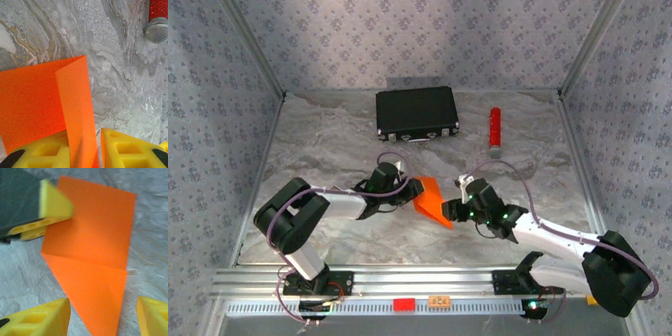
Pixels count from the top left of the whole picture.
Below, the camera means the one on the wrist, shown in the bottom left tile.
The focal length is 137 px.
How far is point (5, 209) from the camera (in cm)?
10.8
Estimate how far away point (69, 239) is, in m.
0.151
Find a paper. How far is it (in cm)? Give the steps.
Location: (95, 238)
Edges: (76, 310), (96, 183)
Apparent span = √((96 - 76)² + (310 - 183)²) = 129 px
Real span ≈ 15.0 cm
Depth = focal length · real span / apparent span = 137 · 15.0 / 129 = 15.9 cm
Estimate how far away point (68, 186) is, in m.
0.165
